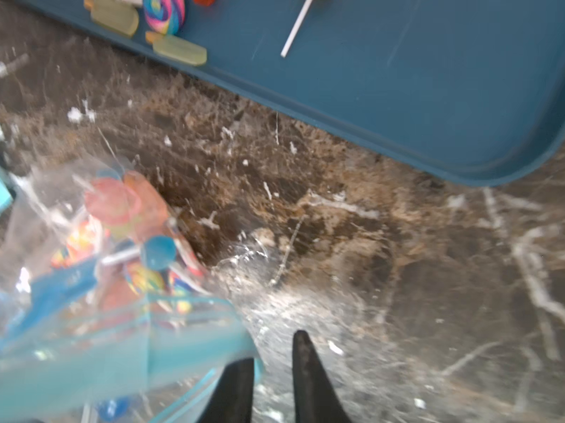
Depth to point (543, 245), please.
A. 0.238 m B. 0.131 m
B
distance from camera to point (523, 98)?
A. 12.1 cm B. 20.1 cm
A
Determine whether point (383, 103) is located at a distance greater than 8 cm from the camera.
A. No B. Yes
B
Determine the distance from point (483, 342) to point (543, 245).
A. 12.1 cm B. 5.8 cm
B
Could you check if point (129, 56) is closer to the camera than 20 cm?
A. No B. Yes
B
